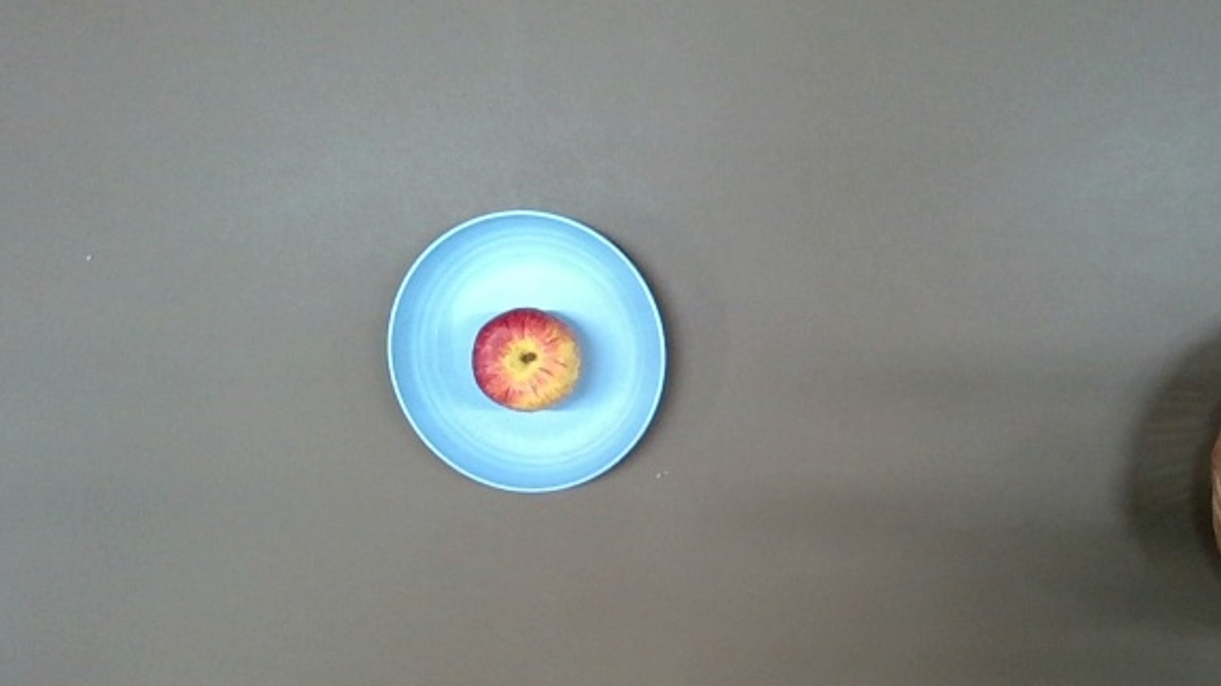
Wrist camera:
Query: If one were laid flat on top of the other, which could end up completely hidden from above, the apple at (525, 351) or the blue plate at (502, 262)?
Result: The apple
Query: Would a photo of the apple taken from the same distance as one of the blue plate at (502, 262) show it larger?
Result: No
